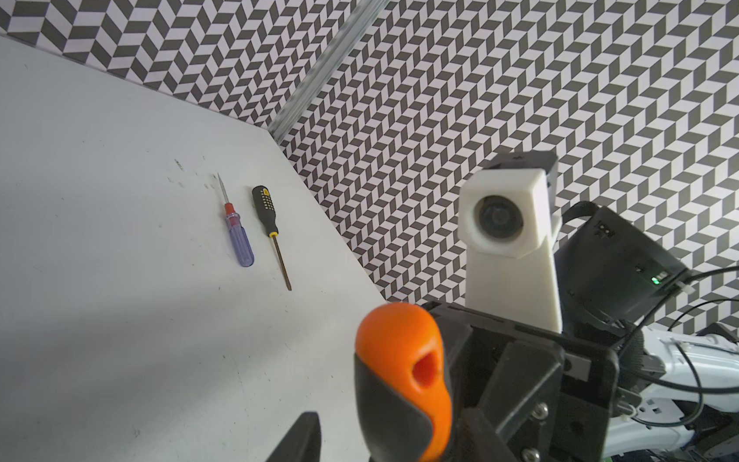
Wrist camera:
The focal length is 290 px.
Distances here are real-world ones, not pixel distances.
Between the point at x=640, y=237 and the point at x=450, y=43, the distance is 0.638 m.
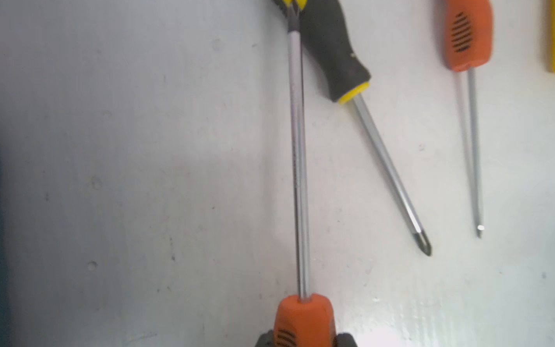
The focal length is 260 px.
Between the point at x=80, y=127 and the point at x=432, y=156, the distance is 0.151 m.
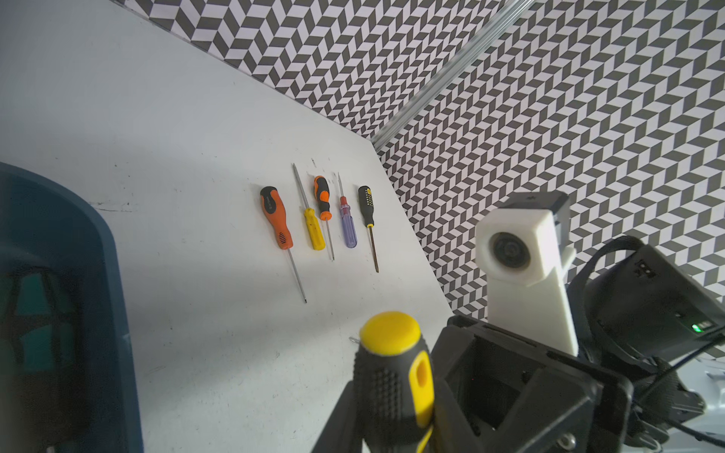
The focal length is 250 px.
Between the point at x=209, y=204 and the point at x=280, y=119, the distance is 0.267 m.
